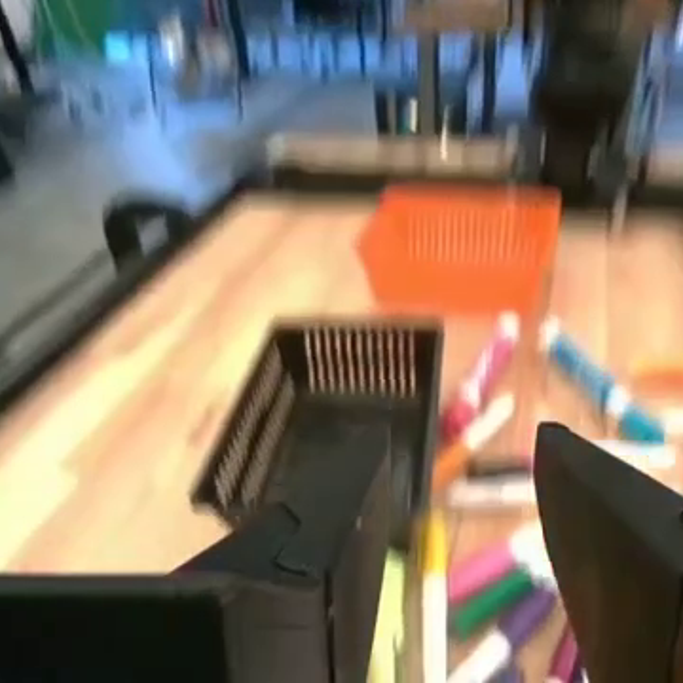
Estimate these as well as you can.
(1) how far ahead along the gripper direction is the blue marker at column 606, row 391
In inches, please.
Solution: 10.2
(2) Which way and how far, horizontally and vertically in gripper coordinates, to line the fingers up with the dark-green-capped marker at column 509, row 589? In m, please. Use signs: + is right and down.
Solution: (0.037, 0.154)
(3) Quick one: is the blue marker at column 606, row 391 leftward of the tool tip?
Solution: no
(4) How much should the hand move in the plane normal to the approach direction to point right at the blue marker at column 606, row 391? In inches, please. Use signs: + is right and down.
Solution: (4.4, 4.1)
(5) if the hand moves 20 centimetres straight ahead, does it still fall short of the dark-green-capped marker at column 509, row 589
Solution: no
